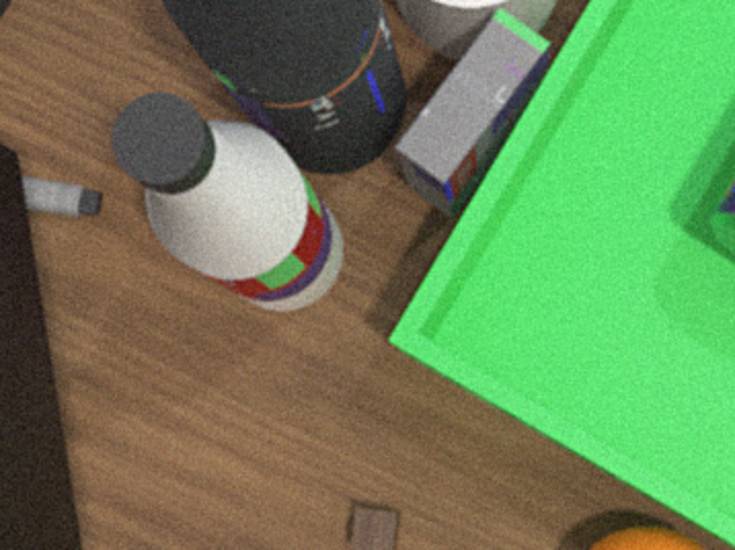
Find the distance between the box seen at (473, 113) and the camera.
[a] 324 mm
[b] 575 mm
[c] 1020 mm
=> [b] 575 mm
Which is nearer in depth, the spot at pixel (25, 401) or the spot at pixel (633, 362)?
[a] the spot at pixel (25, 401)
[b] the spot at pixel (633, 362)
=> [a] the spot at pixel (25, 401)
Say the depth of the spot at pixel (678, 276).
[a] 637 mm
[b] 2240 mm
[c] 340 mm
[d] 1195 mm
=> [a] 637 mm
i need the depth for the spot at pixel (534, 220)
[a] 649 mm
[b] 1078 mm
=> [a] 649 mm
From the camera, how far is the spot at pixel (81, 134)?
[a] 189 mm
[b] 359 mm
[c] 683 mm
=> [c] 683 mm
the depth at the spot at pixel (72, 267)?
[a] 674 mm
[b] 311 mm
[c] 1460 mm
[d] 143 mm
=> [a] 674 mm
